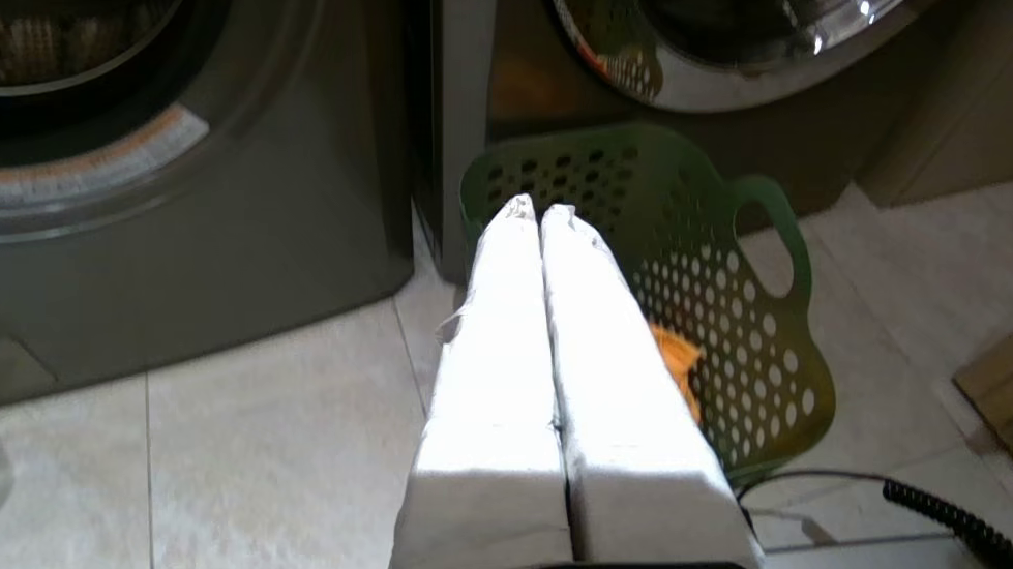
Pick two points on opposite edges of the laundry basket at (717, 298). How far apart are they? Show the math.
True size ≈ 39.5 cm
Edge pixels: (541, 136), (836, 409)
Size in the image = √((836 − 541)² + (409 − 136)²) = 402 px
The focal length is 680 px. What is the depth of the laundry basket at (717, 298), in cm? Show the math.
Depth = focal length × true size ÷ size in the image = 680 × 39.5 ÷ 402 = 66.8 cm
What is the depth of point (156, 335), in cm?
82.9
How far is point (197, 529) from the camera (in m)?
0.779
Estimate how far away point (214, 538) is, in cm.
77.4
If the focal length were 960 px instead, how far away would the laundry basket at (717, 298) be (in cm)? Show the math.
Depth = focal length × true size ÷ size in the image = 960 × 39.5 ÷ 402 = 94.3 cm
